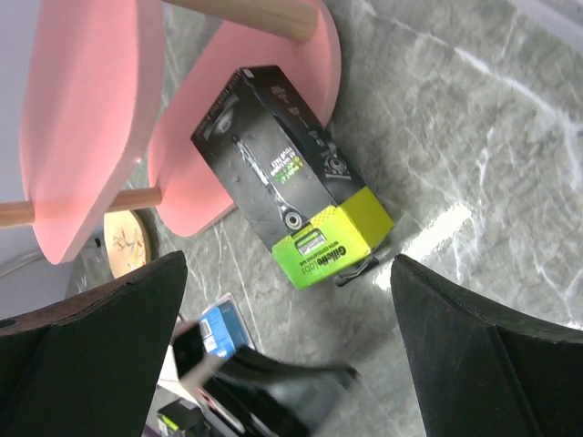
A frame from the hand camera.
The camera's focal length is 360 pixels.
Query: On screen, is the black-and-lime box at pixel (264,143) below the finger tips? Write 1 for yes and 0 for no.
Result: 0
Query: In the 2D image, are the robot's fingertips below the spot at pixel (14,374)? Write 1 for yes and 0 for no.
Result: 0
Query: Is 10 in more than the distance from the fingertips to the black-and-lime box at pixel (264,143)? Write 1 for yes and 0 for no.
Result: 1
